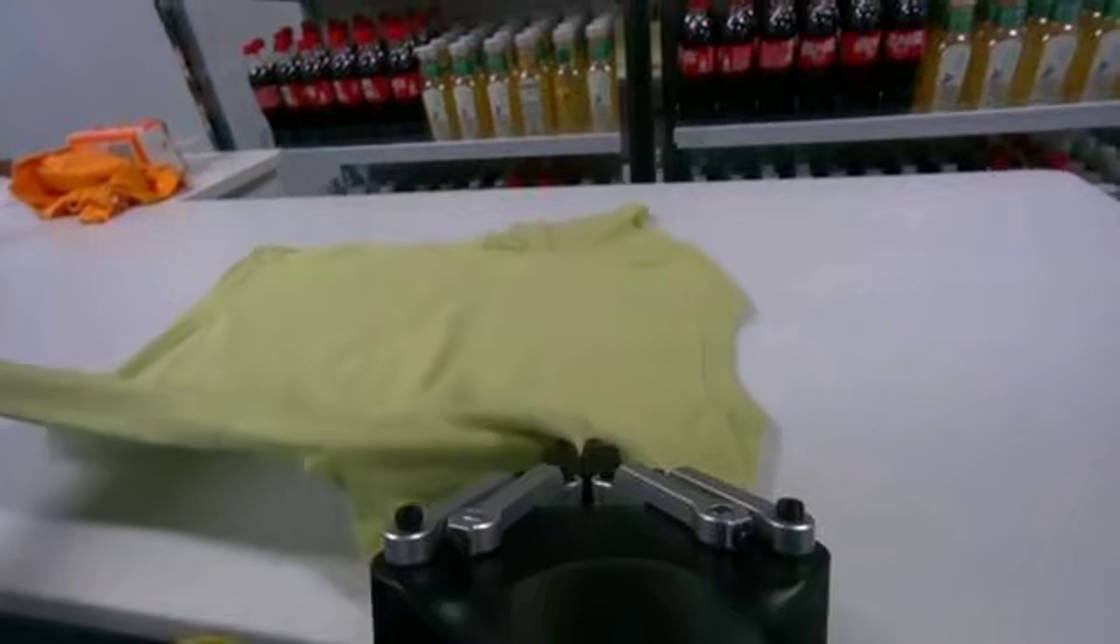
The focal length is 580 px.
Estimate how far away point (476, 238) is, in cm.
63.0
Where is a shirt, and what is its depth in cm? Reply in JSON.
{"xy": [457, 342], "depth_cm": 46.2}
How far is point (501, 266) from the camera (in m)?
0.56
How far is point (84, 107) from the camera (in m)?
2.17
